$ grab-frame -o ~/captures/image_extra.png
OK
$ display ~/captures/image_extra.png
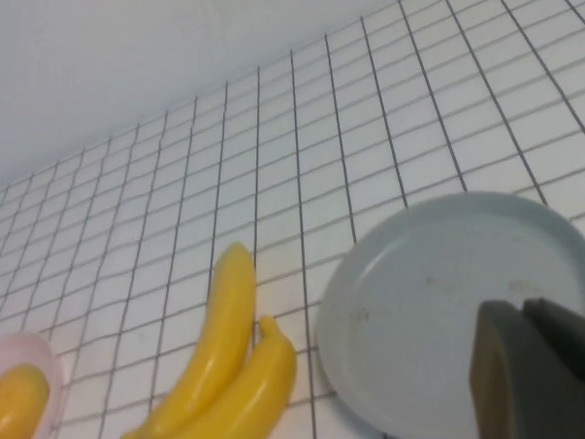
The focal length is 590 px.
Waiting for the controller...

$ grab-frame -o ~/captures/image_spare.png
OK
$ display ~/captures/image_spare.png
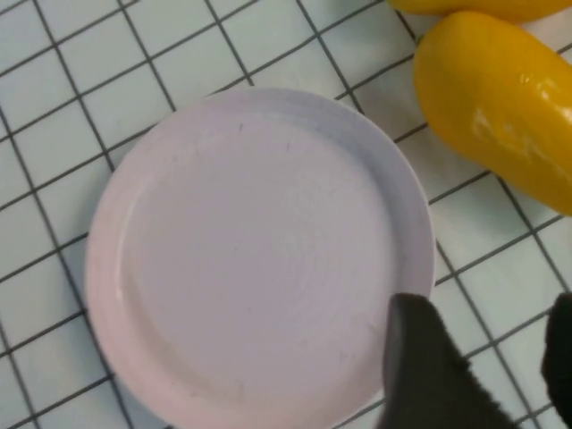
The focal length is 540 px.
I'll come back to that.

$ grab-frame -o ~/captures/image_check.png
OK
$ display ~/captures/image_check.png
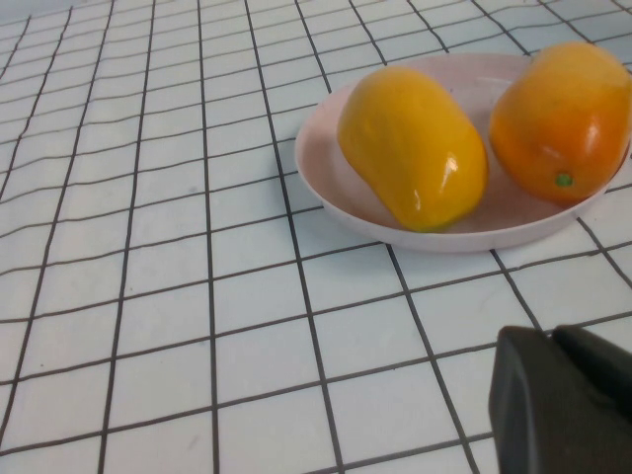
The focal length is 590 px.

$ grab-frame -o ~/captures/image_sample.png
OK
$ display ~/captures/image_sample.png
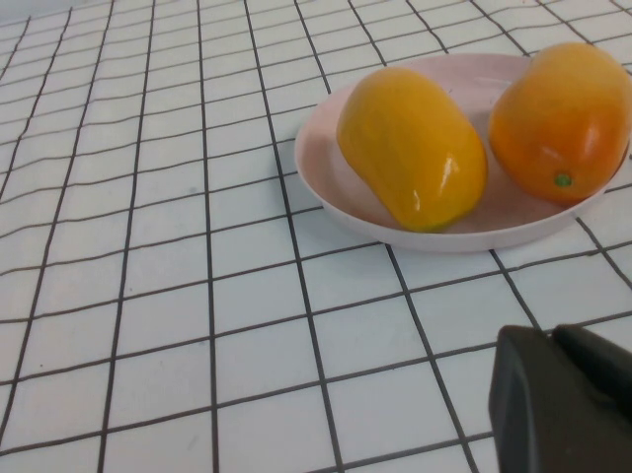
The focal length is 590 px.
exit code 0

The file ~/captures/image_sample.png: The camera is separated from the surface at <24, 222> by 0.39 m.
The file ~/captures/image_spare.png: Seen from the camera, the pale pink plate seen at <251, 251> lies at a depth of 0.31 m.
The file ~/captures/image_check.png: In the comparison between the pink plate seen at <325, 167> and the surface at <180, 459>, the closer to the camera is the surface at <180, 459>.
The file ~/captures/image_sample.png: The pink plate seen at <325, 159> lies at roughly 0.37 m from the camera.
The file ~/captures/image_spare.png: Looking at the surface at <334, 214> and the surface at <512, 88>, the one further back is the surface at <334, 214>.
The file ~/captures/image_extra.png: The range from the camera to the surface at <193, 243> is 0.59 m.
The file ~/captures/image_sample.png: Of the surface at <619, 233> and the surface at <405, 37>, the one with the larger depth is the surface at <405, 37>.
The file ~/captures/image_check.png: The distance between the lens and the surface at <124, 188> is 0.40 m.
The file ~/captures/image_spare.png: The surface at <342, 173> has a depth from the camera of 0.32 m.
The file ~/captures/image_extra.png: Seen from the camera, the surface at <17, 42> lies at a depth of 0.72 m.
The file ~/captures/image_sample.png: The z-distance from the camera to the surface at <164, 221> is 0.37 m.
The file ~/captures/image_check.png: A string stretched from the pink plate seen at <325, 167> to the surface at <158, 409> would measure 0.17 m.
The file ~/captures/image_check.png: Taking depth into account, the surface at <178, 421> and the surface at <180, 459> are 0.02 m apart.
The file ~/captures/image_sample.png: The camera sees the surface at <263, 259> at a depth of 0.33 m.
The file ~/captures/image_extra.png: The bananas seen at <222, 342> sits 0.44 m from the camera.
